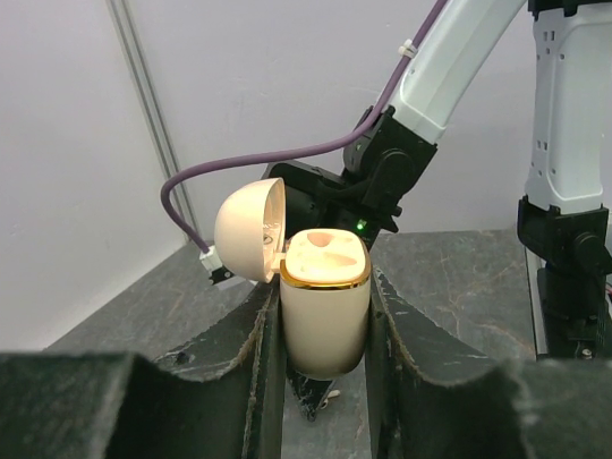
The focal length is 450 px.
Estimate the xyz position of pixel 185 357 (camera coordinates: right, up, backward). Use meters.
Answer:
(-0.021, -0.022, -0.078)

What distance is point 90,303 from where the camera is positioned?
82.8 cm

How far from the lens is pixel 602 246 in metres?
0.420

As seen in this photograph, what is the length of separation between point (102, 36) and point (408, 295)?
2.461ft

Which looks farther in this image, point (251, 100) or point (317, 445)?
point (251, 100)

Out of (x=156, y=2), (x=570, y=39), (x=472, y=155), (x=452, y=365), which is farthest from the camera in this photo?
(x=156, y=2)

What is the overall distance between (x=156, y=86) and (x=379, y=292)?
94.7 centimetres

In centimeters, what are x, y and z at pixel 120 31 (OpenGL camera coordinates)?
(-37.0, 39.8, -90.0)

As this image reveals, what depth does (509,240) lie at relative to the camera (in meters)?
0.713

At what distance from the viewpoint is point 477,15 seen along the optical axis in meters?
0.343

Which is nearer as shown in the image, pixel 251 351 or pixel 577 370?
pixel 577 370

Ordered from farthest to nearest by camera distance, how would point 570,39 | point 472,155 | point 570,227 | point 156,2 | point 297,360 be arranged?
point 156,2 > point 472,155 > point 570,227 > point 570,39 > point 297,360

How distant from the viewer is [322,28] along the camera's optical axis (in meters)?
0.767

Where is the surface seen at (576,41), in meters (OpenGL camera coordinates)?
(0.227, 0.158, -0.353)

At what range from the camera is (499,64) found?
685 millimetres

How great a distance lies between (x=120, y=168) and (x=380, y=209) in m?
0.677

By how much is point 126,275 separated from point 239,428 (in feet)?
2.991

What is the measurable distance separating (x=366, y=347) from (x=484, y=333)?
0.455 metres

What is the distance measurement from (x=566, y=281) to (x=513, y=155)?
1.118 ft

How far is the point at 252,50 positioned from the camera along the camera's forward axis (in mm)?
833

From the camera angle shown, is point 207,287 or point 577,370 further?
point 207,287

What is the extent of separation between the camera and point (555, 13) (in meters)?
0.359

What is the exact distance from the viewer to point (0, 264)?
2.287 feet
